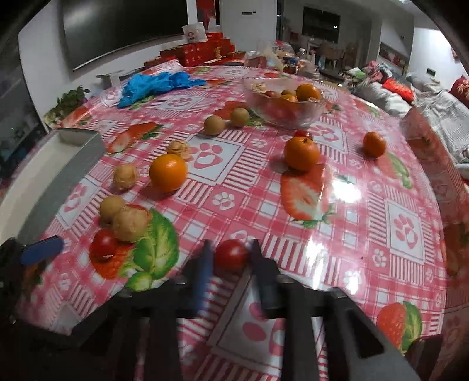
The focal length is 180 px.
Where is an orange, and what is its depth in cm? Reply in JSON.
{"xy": [168, 170], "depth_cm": 14.4}
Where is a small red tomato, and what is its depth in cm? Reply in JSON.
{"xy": [232, 251], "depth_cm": 11.3}
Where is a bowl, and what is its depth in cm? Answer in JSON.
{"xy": [279, 111], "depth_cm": 20.4}
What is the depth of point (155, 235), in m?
0.14
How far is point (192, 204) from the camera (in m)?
0.16
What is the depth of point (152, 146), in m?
0.21
